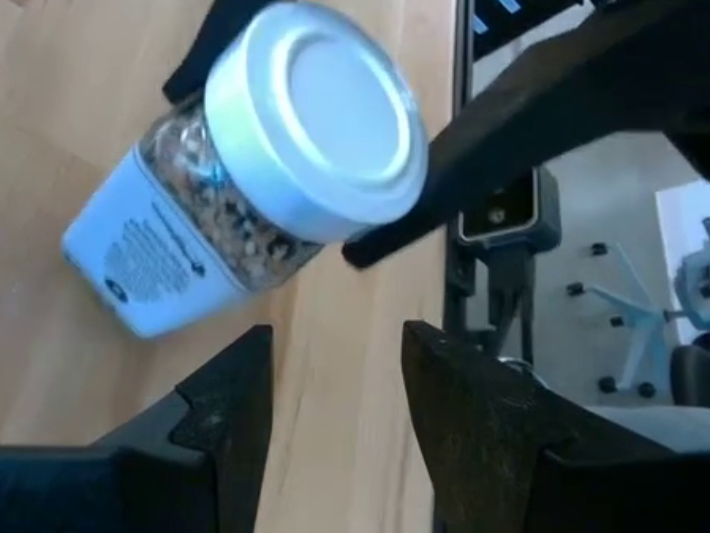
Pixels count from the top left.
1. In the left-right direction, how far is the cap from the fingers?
0.006 m left.
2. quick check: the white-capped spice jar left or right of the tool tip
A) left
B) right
A)
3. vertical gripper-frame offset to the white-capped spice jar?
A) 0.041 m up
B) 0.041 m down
A)
